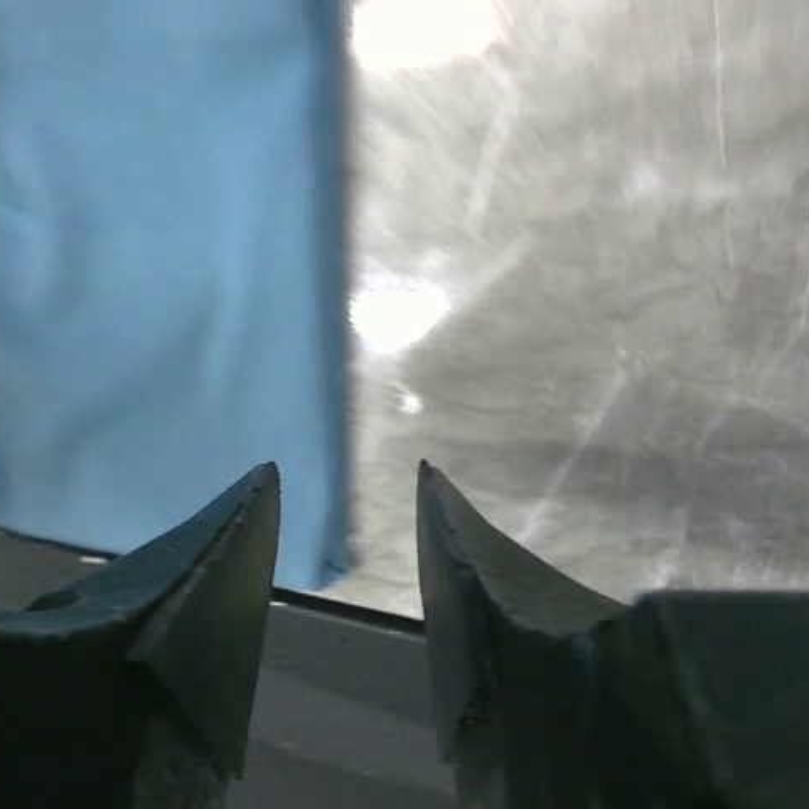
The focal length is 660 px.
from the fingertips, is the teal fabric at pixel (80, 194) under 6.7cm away No.
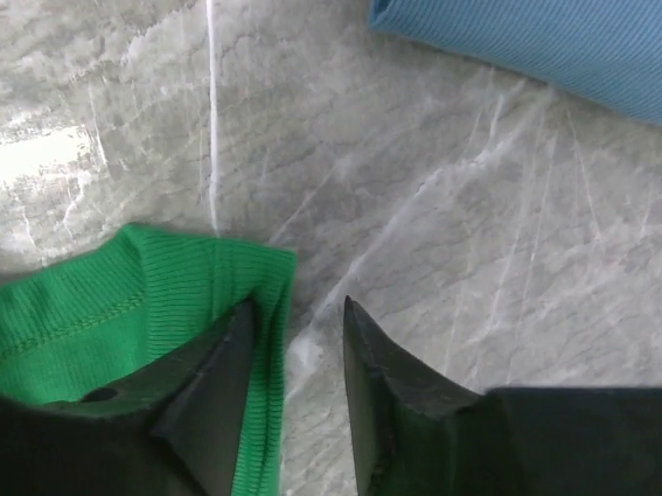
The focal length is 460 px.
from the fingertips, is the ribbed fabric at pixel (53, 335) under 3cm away No.
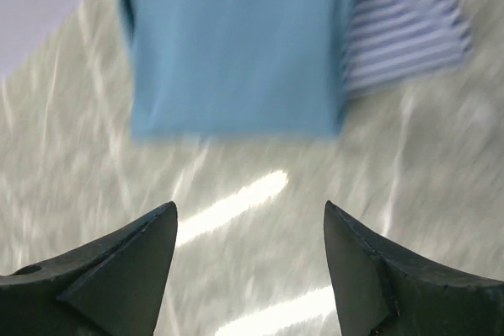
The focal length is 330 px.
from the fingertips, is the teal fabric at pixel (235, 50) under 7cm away No.
